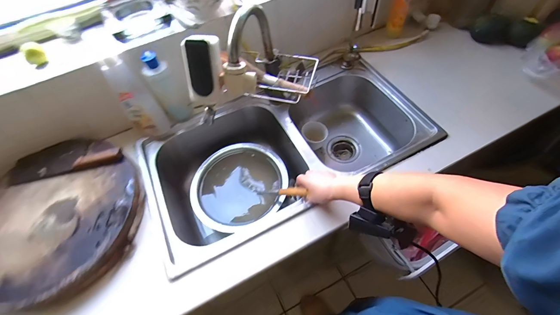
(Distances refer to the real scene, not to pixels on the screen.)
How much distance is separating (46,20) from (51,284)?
61.0 centimetres

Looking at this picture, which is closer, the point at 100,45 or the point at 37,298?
the point at 37,298

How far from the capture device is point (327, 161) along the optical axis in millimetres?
883

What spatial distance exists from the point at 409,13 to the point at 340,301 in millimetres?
1188

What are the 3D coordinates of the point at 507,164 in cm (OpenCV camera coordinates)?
(85.4, 2.5, 98.8)

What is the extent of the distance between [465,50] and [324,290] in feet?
3.597

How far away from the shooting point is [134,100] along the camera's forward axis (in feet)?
2.208

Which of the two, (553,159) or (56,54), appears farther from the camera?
(553,159)

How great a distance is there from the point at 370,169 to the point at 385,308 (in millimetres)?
301

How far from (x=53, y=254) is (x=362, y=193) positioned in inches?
24.97

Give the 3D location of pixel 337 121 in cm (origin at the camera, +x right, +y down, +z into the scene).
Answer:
(20.7, -12.8, 95.0)

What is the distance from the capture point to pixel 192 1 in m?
0.633

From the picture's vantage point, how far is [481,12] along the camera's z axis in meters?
0.864

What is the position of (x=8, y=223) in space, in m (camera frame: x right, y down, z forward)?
(-0.629, 0.152, 0.610)

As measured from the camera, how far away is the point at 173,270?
22.24 inches

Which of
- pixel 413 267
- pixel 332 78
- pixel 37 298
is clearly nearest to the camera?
pixel 37 298

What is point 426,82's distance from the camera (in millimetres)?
1021

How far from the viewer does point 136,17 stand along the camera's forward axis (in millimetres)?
677

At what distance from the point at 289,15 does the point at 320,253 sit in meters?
1.001

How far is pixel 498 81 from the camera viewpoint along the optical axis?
0.860 m

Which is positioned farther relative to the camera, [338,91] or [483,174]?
[483,174]

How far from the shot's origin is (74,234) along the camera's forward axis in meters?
0.573

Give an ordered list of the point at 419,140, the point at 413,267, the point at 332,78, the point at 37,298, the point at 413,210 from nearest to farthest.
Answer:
the point at 413,210
the point at 37,298
the point at 413,267
the point at 419,140
the point at 332,78
